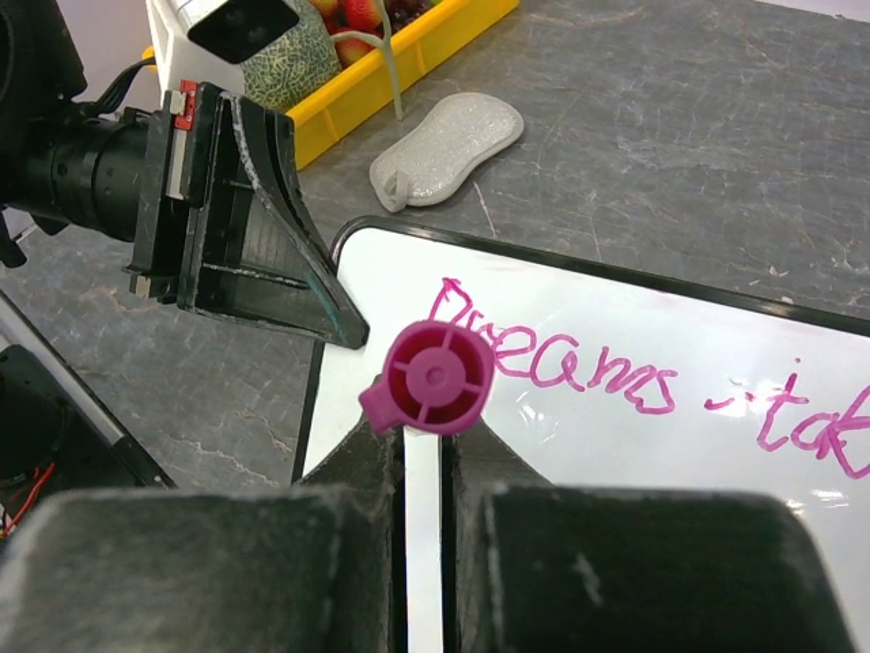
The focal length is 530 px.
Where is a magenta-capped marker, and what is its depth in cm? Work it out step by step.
Position in the image: (432, 387)
Edges: (380, 375), (492, 380)
Apparent size = sqrt((492 - 380)^2 + (380 - 375)^2) = 112 px
True size ≈ 1.7 cm
Depth = focal length * true size / apparent size = 530 * 1.7 / 112 = 8.0 cm
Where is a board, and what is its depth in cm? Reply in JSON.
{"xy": [639, 380], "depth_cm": 20.8}
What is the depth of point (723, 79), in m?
0.494
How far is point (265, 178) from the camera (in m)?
0.232
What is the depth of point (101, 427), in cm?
38.6
